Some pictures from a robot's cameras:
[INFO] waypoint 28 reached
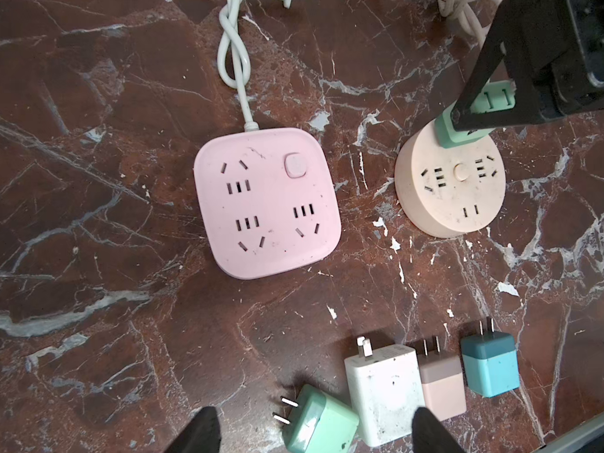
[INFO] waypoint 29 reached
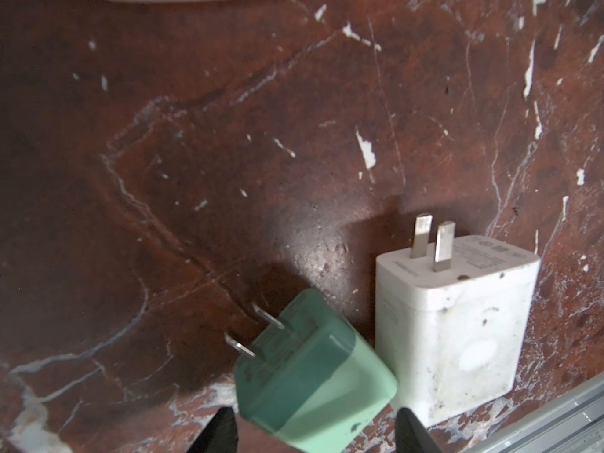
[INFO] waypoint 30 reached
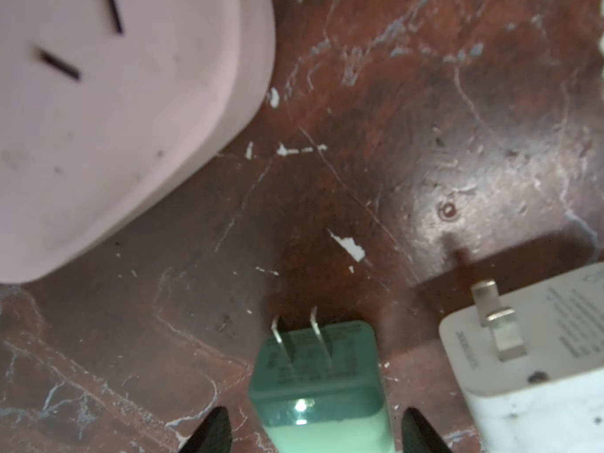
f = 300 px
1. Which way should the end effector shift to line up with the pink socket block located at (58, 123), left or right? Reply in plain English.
With the gripper as reference, the pink socket block located at (58, 123) sits to the left.
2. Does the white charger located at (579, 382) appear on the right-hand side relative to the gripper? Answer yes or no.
Yes.
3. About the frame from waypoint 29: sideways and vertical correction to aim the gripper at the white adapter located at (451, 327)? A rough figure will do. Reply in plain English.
The in-plane displacement between the gripper axis and the white adapter located at (451, 327) amounts to 4 centimetres to the right and 2 centimetres up.
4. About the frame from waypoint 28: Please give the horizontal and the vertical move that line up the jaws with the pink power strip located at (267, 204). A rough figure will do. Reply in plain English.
The gripper is lined up with the pink power strip located at (267, 204) once it moves 4 centimetres to the left and 2 centimetres up.
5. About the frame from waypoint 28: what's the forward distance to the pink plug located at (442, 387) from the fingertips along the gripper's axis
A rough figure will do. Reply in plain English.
The fingertips would come level with the pink plug located at (442, 387) after a forward move of 11 centimetres.
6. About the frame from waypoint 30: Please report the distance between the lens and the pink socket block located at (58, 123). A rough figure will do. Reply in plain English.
The picture puts the pink socket block located at (58, 123) at a depth of 5 centimetres.
